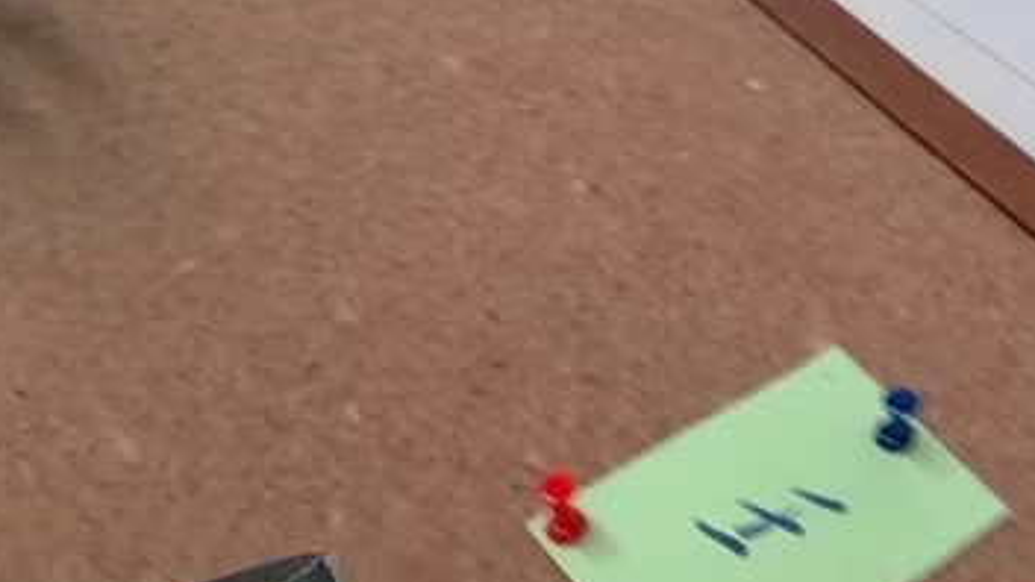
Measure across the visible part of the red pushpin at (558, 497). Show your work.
True size ≈ 1.3 cm
Opposite edges: (550, 471), (573, 544)
Size in pixels = √((573 − 550)² + (544 − 471)²) = 77 px
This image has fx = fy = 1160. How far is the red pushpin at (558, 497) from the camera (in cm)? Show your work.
Distance from the camera = focal length × true size ÷ size in pixels = 1160 × 1.3 ÷ 77 = 19.6 cm
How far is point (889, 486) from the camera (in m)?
0.215
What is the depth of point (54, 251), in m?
0.237
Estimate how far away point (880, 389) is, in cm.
22.9
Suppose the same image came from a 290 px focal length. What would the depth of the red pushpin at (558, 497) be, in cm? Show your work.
Distance from the camera = focal length × true size ÷ size in pixels = 290 × 1.3 ÷ 77 = 4.9 cm
